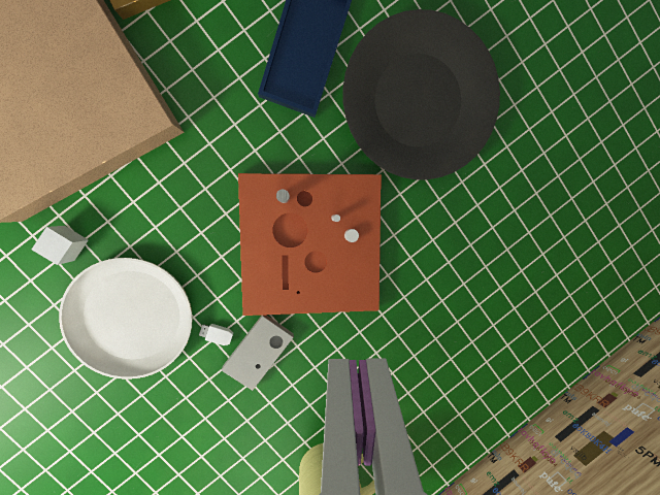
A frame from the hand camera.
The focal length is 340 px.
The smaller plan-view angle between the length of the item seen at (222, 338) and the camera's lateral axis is 20 degrees.
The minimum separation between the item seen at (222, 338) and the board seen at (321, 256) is 1.1 in.
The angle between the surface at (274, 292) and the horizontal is 0 degrees.
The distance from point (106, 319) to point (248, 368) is 6.9 in.
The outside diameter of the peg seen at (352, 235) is 0.6 in.
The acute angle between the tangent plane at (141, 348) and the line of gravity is 90 degrees.
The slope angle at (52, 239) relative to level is 0 degrees.
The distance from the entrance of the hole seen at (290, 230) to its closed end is 0.3 in.
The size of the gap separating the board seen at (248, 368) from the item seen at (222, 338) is 0.4 in.
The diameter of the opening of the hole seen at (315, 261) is 1.1 in.
